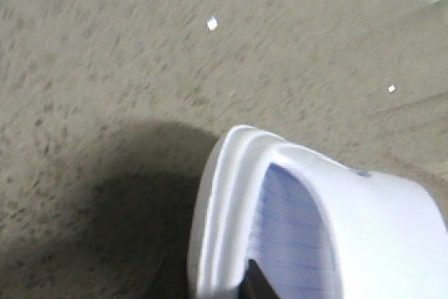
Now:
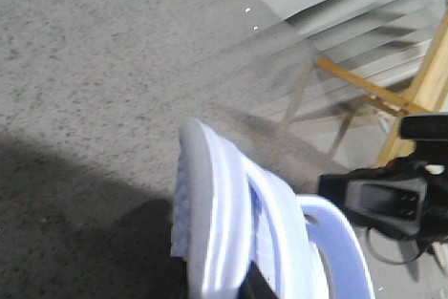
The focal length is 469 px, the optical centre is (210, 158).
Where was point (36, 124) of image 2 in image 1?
hidden
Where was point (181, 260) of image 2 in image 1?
on the gripper
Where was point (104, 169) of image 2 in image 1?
hidden
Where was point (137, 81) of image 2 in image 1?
[382, 143]
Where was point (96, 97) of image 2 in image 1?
[353, 158]
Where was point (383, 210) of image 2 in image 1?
out of view
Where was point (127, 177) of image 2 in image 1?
hidden
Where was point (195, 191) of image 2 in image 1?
moved
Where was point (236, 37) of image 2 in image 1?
out of view
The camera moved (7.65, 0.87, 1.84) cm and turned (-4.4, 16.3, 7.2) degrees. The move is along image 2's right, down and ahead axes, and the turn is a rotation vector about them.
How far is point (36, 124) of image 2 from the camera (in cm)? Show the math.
Match in image 1: hidden, so can't triangulate
Estimated depth: about 25.6 cm
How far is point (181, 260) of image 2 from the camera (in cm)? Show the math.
Match in image 1: it moves with the camera, so can't triangulate
Estimated depth: about 10.9 cm
